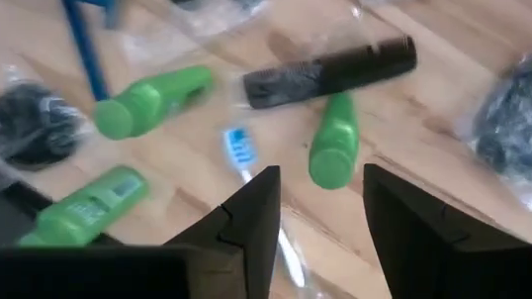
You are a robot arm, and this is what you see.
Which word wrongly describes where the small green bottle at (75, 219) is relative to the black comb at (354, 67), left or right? Right.
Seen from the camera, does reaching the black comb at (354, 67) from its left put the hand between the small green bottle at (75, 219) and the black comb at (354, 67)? Yes.
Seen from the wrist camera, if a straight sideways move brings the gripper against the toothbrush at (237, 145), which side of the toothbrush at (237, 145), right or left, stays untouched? Left.
